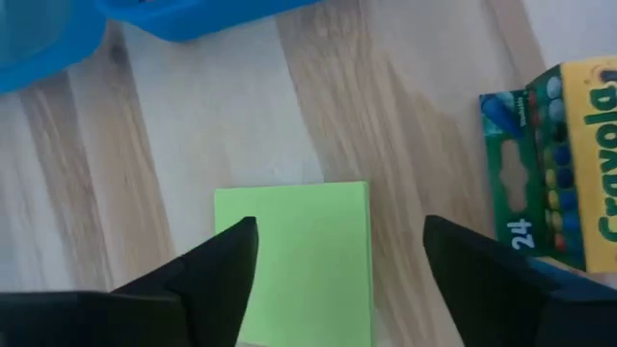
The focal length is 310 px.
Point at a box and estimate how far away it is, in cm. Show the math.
Location: (549, 120)
Edge pixels: (548, 70), (548, 255)
Size in pixels = 255 - 70 = 185 px
True size: about 7.3 cm
Distance from the camera = focal length * true size / size in pixels = 310 * 7.3 / 185 = 12.2 cm
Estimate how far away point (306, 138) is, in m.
0.15
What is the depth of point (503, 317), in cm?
6.7
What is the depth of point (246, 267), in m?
0.09
